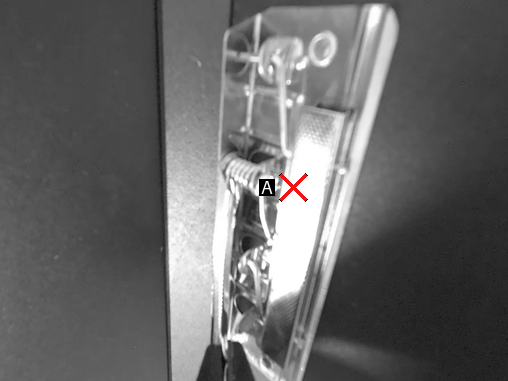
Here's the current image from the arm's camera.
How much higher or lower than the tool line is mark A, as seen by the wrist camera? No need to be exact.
up by 2 inches
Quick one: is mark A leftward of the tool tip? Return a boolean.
false
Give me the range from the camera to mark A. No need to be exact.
3 inches
